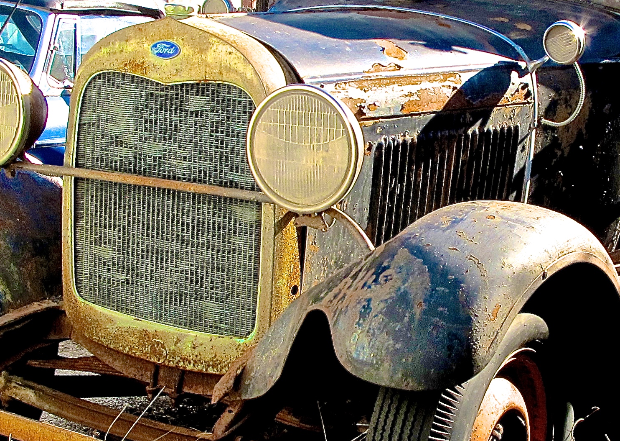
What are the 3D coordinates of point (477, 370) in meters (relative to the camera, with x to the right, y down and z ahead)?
(0.34, 0.30, 2.08)

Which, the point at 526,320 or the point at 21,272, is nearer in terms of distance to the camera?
the point at 526,320

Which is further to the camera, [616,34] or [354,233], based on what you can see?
[616,34]

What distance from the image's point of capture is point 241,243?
8.05 feet

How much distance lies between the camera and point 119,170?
8.58 ft

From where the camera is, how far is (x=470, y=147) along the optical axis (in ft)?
9.40

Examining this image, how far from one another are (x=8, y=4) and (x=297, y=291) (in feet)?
10.4

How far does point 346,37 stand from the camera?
281 centimetres

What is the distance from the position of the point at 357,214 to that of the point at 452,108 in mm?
444

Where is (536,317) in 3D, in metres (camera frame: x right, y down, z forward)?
(0.53, 0.22, 2.42)

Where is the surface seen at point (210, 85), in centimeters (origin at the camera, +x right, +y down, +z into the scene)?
(-24, -32, 245)

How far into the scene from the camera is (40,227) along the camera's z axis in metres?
2.97

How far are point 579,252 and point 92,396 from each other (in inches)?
56.2

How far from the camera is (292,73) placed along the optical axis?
2.46 metres

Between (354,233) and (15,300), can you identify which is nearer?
(354,233)

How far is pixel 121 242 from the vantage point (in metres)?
2.64

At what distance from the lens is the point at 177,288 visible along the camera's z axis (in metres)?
2.55

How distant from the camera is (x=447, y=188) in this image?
9.32ft

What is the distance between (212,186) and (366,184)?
1.30ft

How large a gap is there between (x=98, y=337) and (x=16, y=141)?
0.56m

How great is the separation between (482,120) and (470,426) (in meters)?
0.98
